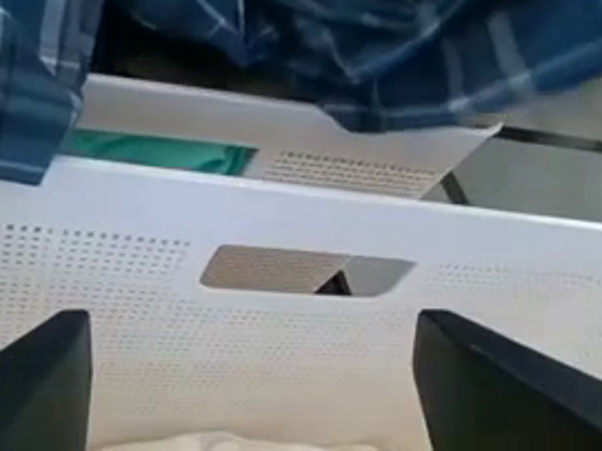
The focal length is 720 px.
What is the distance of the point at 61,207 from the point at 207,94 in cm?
7.5

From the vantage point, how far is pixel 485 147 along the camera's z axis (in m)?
2.378

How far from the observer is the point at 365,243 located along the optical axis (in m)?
0.265

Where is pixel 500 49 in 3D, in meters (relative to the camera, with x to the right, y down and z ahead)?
(0.064, -0.057, 0.246)

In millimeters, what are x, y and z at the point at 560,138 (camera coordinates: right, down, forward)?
(879, -297, 2630)

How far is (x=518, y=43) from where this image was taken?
243 mm

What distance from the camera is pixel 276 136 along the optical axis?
283 millimetres

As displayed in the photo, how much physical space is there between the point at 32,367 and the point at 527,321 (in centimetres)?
29.1

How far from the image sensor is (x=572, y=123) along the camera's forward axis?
2.744 meters

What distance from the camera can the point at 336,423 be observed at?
14.26 inches

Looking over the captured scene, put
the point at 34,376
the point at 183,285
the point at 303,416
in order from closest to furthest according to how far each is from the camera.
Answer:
the point at 34,376 < the point at 183,285 < the point at 303,416

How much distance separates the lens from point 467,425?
0.094m

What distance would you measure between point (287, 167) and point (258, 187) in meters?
0.072

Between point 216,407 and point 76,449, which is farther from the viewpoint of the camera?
point 216,407

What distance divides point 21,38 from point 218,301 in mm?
123

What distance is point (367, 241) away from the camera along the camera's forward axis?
0.265 meters

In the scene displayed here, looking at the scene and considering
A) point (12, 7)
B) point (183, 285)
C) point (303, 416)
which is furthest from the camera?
point (303, 416)

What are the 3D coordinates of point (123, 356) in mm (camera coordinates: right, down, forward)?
(-70, 52, 276)

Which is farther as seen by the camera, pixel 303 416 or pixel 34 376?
pixel 303 416

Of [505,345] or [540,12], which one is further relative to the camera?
[540,12]

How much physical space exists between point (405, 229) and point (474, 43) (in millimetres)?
67

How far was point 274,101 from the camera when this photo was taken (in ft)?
0.880

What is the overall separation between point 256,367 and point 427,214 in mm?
100
